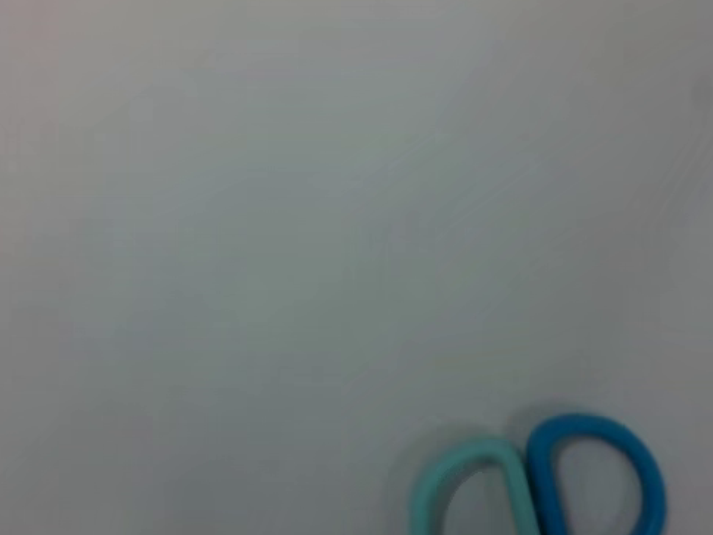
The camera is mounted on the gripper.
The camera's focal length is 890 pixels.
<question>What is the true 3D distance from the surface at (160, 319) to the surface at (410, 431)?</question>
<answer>5.8 cm.</answer>
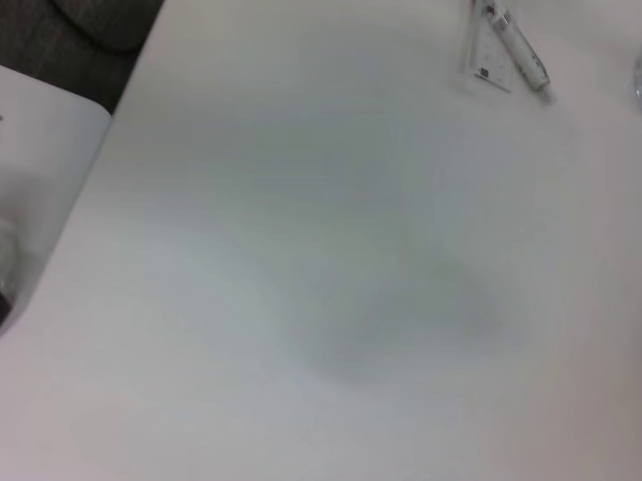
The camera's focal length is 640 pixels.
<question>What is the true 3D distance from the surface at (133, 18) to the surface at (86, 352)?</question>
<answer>96.5 cm.</answer>
